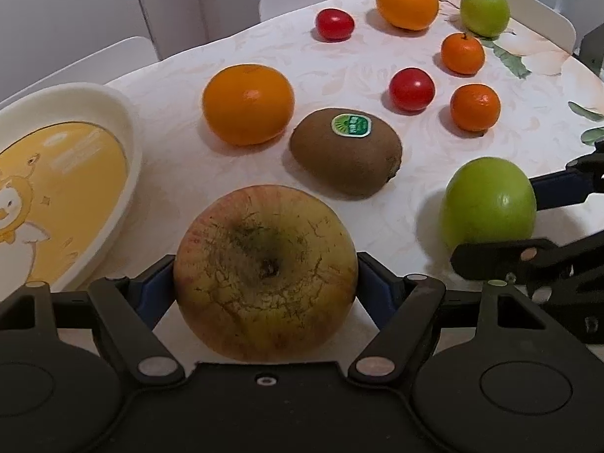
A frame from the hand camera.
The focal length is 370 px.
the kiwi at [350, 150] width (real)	0.06m
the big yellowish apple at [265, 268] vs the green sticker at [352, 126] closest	the big yellowish apple
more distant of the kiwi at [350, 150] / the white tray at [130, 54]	the white tray
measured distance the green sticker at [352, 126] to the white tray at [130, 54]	0.21m
